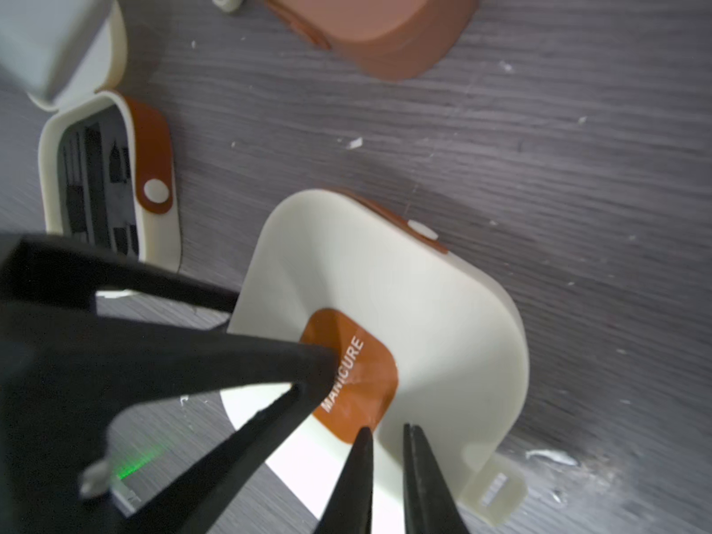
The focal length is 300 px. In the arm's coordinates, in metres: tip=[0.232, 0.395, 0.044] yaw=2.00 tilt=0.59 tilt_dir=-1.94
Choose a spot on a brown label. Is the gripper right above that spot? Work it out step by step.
Brown label: pixel (353, 370)
Where the gripper would land: (432, 398)
Error right in the image ≈ -0.017 m
Error up in the image ≈ 0.019 m
Image right, in the arm's axes = (cos(yaw), sin(yaw)) = (cos(2.00), sin(2.00)) = (-0.416, 0.909)
Image up, in the arm's axes = (-sin(yaw), cos(yaw)) = (-0.909, -0.416)
Move = error right × image right + error up × image up = -0.017 × (-0.416, 0.909) + 0.019 × (-0.909, -0.416) = (-0.010, -0.023) m
Goal = tip + move = (0.232, 0.395) + (-0.010, -0.023) = (0.222, 0.372) m
Distance to move = √((-0.010)² + (-0.023)²) = 0.025 m
Lined up (within 0.02 m)? 0.025 ≥ 0.02, so no
